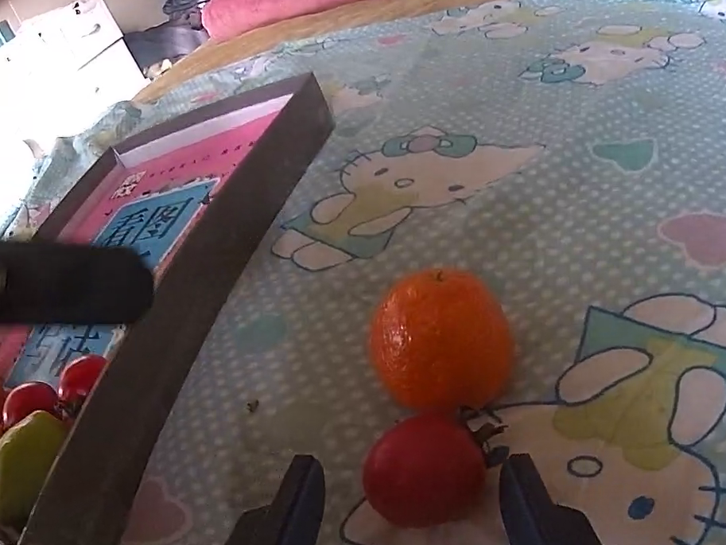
The cherry tomato @ (x=82, y=371), when compared with the red tomato @ (x=426, y=468) in the photo, sits on the left.
Which way the cherry tomato @ (x=82, y=371) moves to reach the orange @ (x=440, y=342), left or right in the image: right.
For the cherry tomato @ (x=82, y=371) versus the red tomato @ (x=426, y=468) in the camera frame, the vertical direction is up.
Toward the red tomato @ (x=426, y=468), the orange @ (x=440, y=342) must move in the image in this vertical direction: down.
